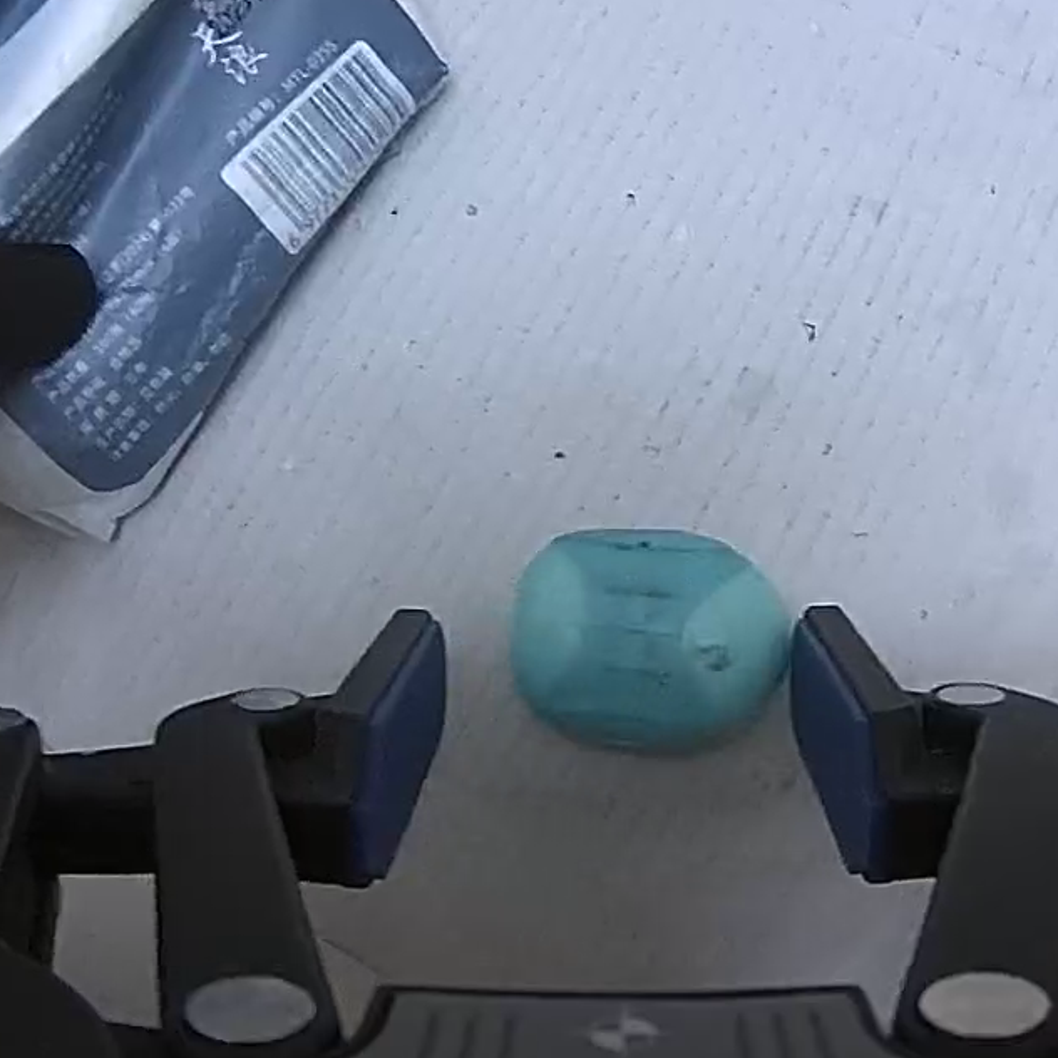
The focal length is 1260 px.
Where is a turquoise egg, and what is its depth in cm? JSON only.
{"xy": [645, 641], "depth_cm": 15.2}
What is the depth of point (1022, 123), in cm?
20.2
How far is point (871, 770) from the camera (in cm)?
9.8
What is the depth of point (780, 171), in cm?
20.4
